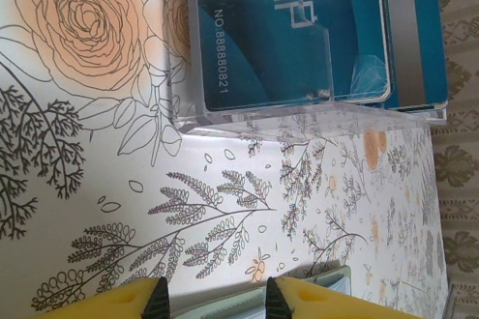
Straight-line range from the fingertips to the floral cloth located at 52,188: 5 centimetres.
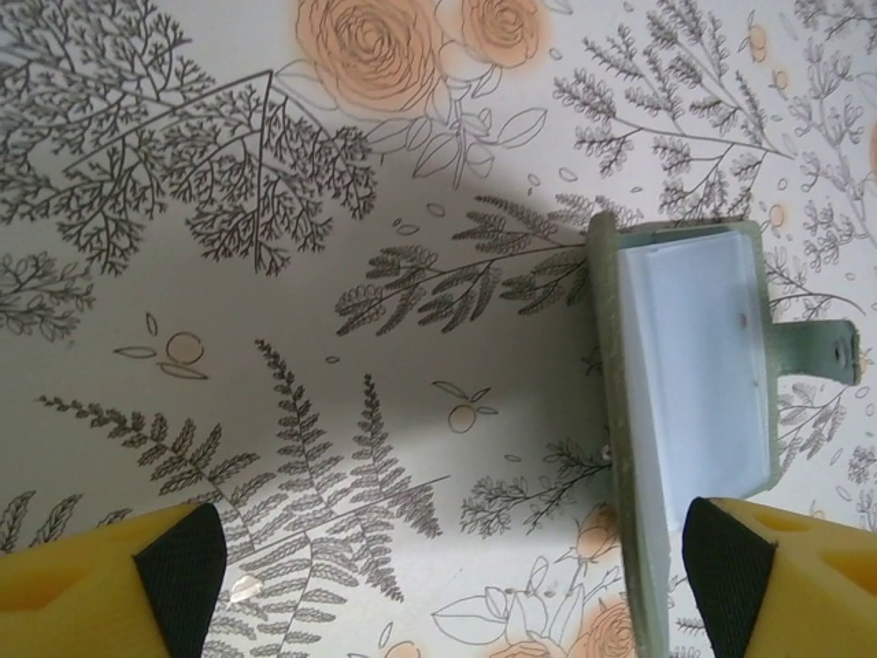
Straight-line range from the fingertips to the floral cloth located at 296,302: 7 centimetres.
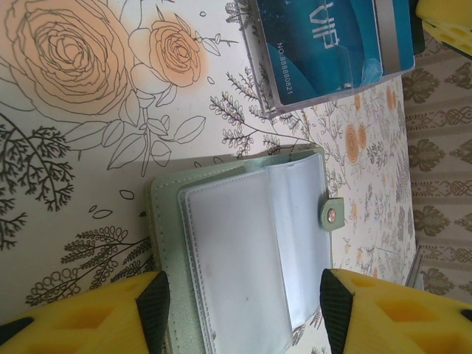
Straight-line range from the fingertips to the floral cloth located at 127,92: 8 centimetres.
